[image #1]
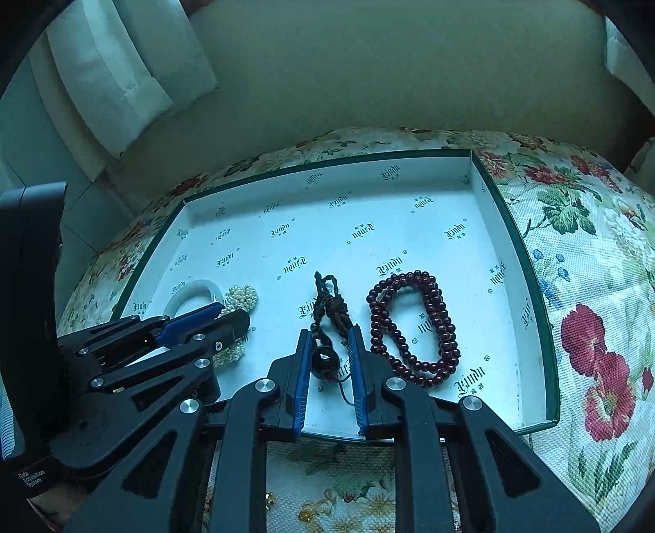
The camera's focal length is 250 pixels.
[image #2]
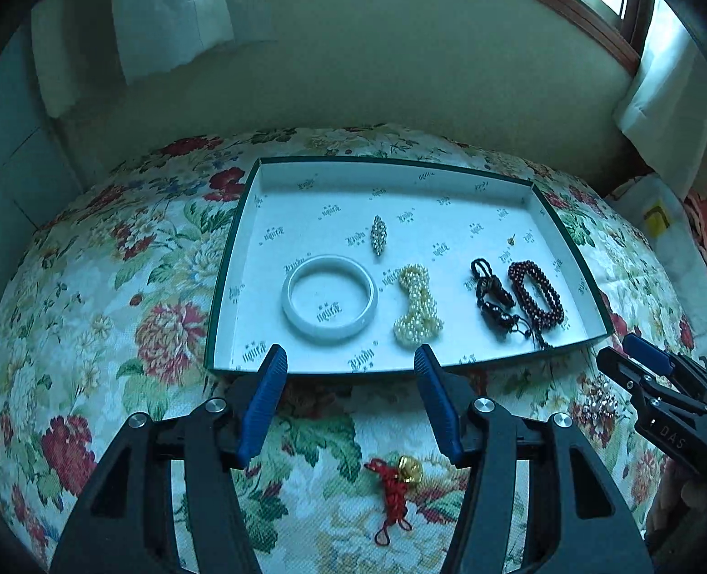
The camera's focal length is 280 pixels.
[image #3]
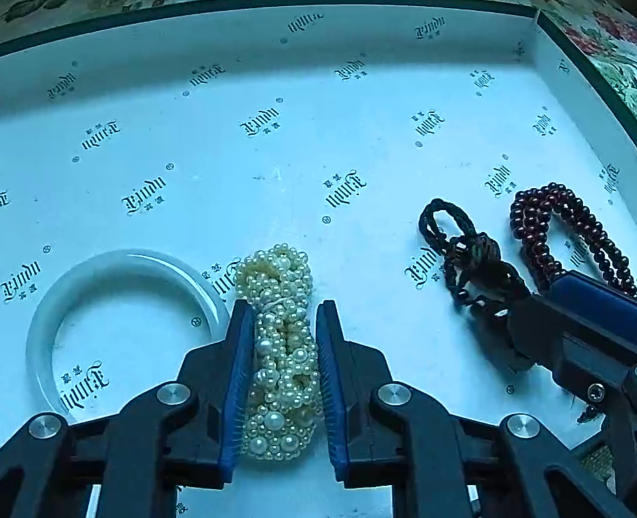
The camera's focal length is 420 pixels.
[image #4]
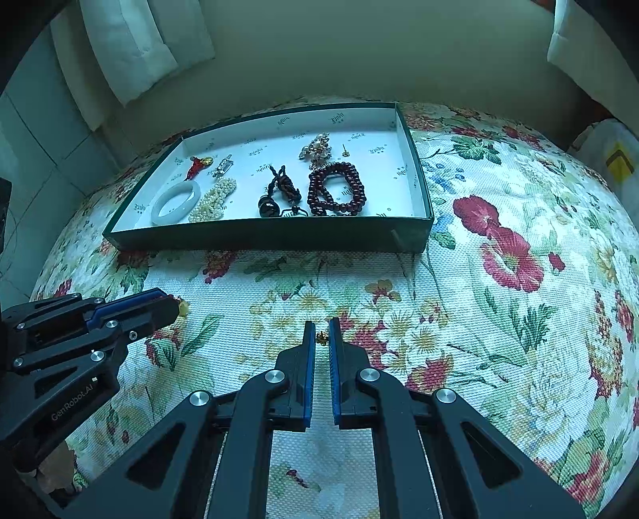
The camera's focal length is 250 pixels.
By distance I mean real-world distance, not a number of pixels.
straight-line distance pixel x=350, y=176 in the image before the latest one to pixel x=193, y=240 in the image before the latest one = 6.6 centimetres
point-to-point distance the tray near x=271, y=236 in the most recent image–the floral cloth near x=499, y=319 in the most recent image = 16.4 centimetres
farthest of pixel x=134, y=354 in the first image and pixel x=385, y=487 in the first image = Pixel x=134, y=354 in the first image
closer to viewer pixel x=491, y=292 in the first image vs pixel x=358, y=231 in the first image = Pixel x=491, y=292 in the first image
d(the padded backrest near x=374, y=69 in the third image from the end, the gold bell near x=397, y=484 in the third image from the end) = 52.5 centimetres
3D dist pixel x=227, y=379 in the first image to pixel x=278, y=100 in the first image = 43.7 centimetres
